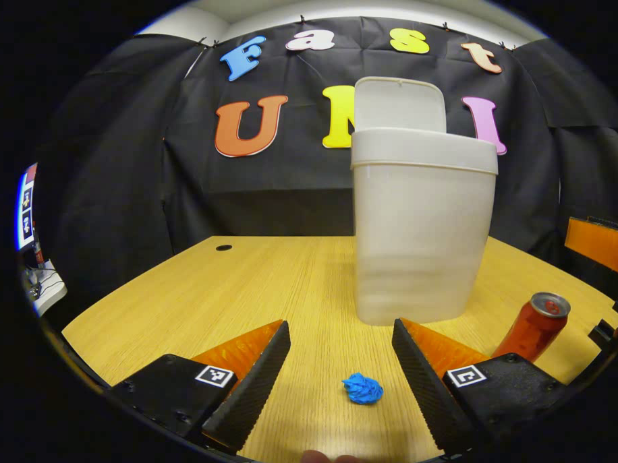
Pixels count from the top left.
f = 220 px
**Question:** how much deeper in the frame is the desk at column 268, row 286 than the crumpled paper at column 362, row 389
Measure in inches. Roughly is fine.
**Answer:** approx. 10 in

**Question:** what depth is the spot at pixel column 494, row 260 at
Measure in inches. Roughly is fine.
**Answer:** approx. 16 in

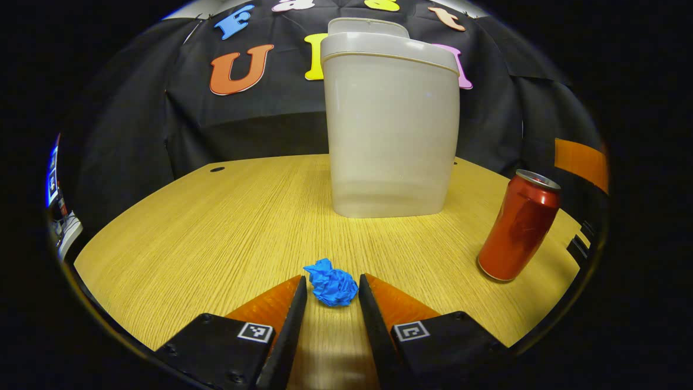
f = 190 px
**Question:** how much deeper in the frame is the bench at column 197, row 233 than the crumpled paper at column 332, row 287
Measure in inches. Roughly is fine.
**Answer:** approx. 3 in

**Question:** what depth is the bin at column 391, row 128 at
Measure in inches. Roughly is fine.
**Answer:** approx. 8 in

